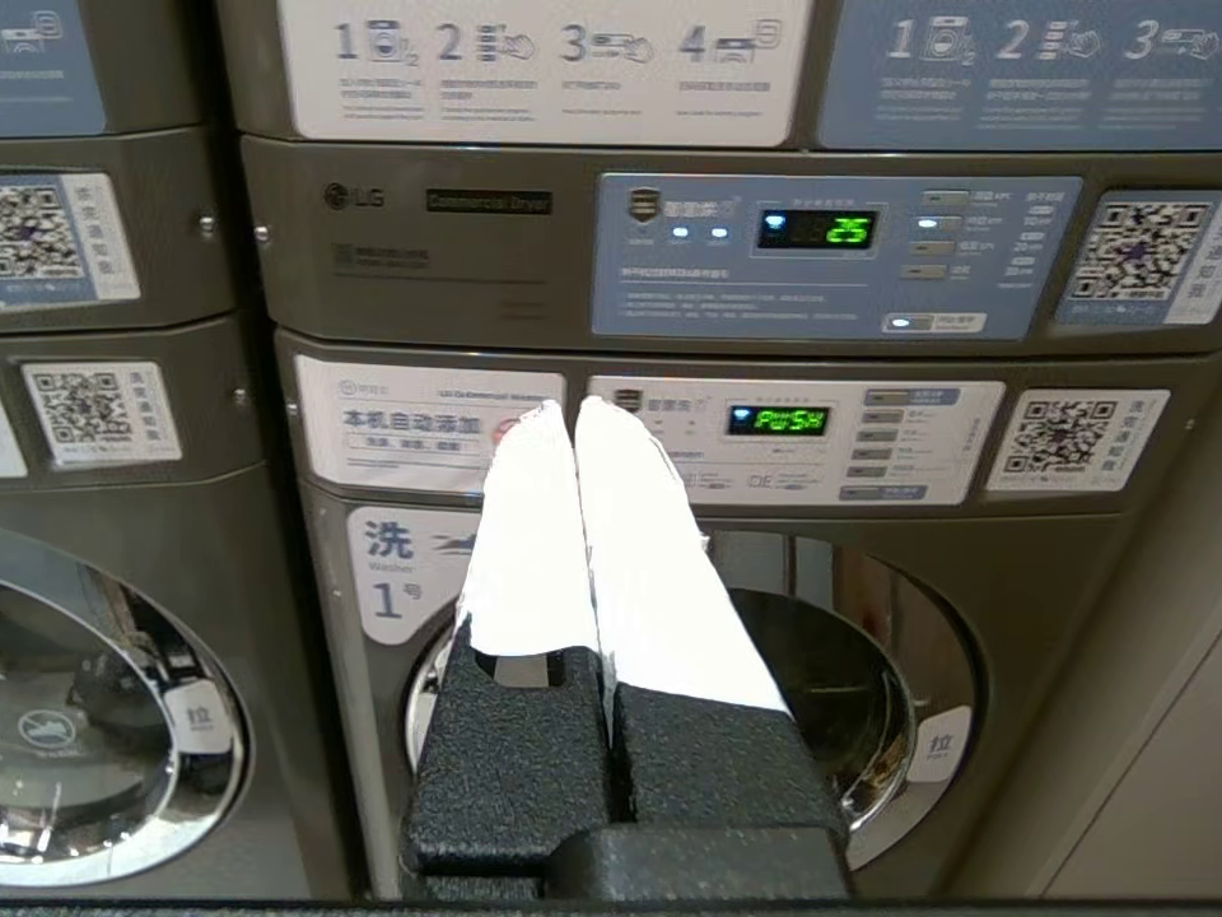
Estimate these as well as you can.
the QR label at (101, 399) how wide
0.098 meters
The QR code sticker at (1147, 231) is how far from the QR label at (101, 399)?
0.708 meters
